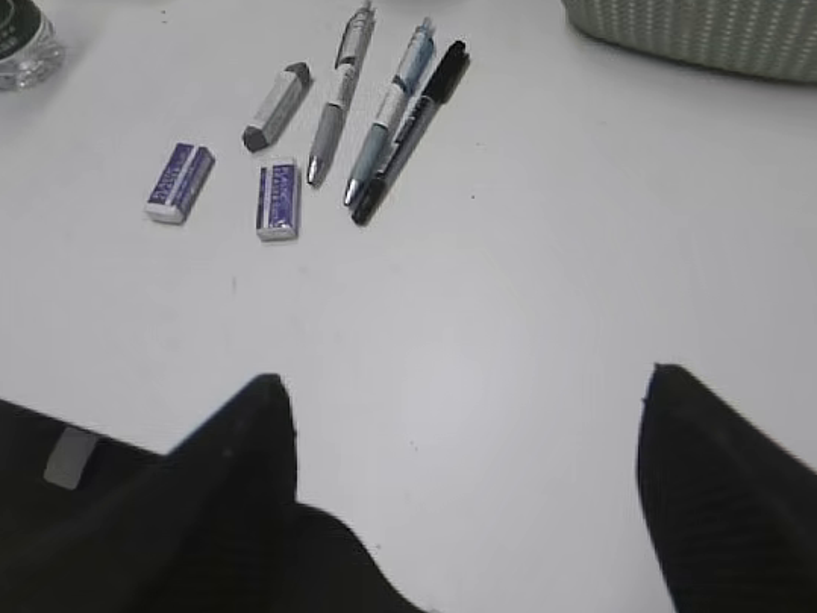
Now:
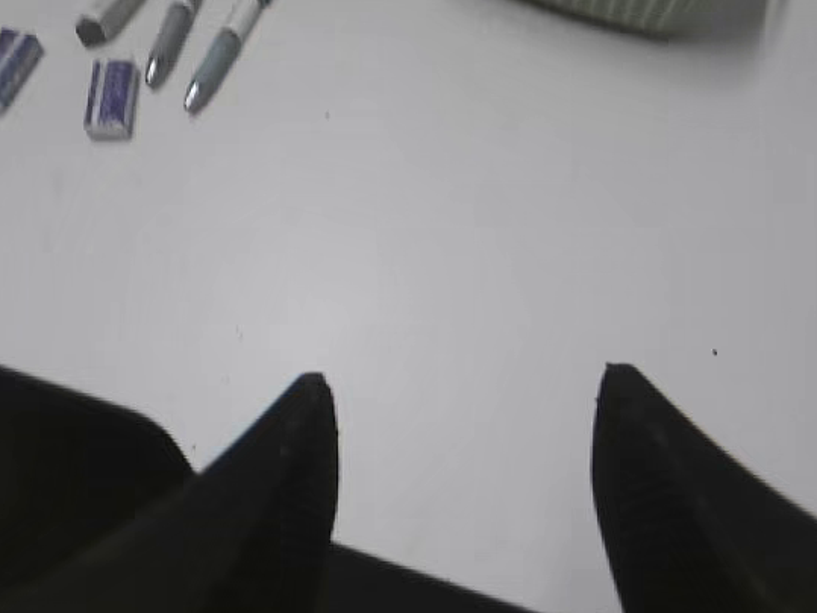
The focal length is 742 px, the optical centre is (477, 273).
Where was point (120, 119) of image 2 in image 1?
[287, 220]
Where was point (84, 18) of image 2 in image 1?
[248, 128]
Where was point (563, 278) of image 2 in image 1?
[736, 355]
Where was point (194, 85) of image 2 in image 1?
[352, 181]
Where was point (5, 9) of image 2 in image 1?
[177, 124]
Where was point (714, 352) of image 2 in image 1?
out of view
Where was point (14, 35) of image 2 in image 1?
[188, 148]
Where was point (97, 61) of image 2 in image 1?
[263, 166]
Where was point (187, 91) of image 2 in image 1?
[346, 188]
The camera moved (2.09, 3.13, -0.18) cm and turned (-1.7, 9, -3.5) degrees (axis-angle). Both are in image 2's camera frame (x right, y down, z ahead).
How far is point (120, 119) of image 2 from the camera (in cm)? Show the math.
Match in image 1: (287, 220)
Lens distortion: small
Without the rotation = (287, 220) rotated by (1.7, -9, 3.5) degrees = (160, 178)
Shift in y = 178 - 119 = 59 px
Pixels from centre = 178 - 273 = -95 px
Depth = (focal length * move down - pixels from centre * move ahead) / shift = (742 * 3.13 - (-95) * (-0.18)) / 59 = (2322.46 - 17.1) / 59 = 2305.36 / 59 = 39.1 cm
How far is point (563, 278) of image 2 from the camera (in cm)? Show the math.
Match in image 1: (736, 355)
Lens distortion: small
Without the rotation = (736, 355) rotated by (1.7, -9, 3.5) degrees = (606, 341)
Shift in y = 341 - 278 = 63 px
Pixels from centre = 341 - 273 = 68 px
Depth = (focal length * move down - pixels from centre * move ahead) / shift = (742 * 3.13 - 68 * (-0.18)) / 63 = (2322.46 - (-12.24)) / 63 = 2334.7 / 63 = 37.1 cm
